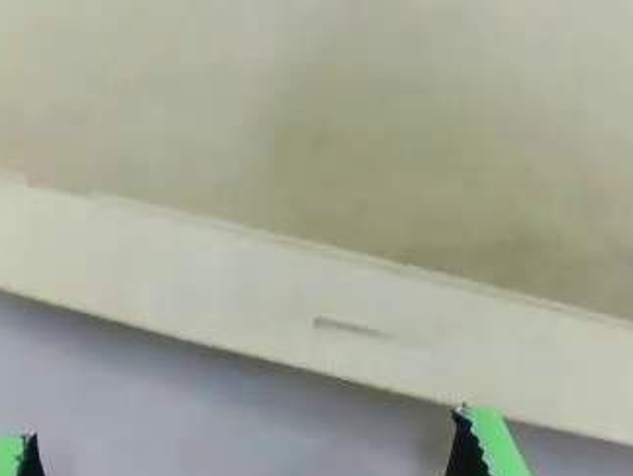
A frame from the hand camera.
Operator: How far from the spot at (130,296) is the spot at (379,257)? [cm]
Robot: It comes to 5.2 cm.
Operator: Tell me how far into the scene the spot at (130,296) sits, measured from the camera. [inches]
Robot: 5.7 in or so.
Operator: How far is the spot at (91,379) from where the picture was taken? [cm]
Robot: 17.0 cm or so.
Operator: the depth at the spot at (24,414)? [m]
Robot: Somewhere near 0.166 m.
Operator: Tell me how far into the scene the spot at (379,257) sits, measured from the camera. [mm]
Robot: 144 mm, roughly.
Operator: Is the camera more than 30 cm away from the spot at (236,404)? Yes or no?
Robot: no
